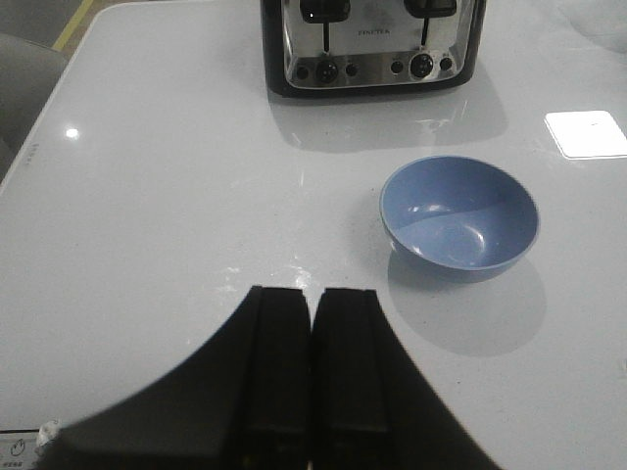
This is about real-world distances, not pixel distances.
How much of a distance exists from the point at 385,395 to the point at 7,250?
1.676 feet

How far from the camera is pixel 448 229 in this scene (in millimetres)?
470

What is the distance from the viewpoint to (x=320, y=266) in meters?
0.452

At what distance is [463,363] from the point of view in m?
0.384

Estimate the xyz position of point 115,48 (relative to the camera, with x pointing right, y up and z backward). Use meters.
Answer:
(-0.303, 0.251, -0.737)

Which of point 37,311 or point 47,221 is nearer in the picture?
point 37,311

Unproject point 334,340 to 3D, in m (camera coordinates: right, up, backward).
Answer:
(0.004, -0.025, -0.094)

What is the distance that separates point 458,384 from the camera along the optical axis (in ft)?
1.223

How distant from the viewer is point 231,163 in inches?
21.84

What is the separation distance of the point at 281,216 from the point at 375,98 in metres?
0.232

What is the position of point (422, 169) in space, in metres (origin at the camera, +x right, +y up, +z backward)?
(0.106, 0.042, -0.468)

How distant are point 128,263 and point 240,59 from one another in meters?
0.372

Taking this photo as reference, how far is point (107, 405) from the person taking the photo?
1.216ft

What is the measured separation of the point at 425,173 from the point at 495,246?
94 mm

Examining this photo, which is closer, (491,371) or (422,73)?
(491,371)

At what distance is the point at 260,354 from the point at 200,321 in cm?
34.8

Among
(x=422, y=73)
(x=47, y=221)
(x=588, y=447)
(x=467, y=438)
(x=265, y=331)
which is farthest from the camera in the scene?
(x=422, y=73)

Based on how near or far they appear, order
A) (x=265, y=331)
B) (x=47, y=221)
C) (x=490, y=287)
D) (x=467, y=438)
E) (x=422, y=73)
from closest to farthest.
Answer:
(x=467, y=438), (x=265, y=331), (x=490, y=287), (x=47, y=221), (x=422, y=73)

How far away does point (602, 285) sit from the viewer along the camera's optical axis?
1.401 ft

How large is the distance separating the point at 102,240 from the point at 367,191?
27.6 centimetres

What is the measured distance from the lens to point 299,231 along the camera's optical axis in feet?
1.581

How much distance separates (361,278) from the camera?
44.3 centimetres

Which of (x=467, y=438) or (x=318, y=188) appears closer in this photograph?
(x=467, y=438)
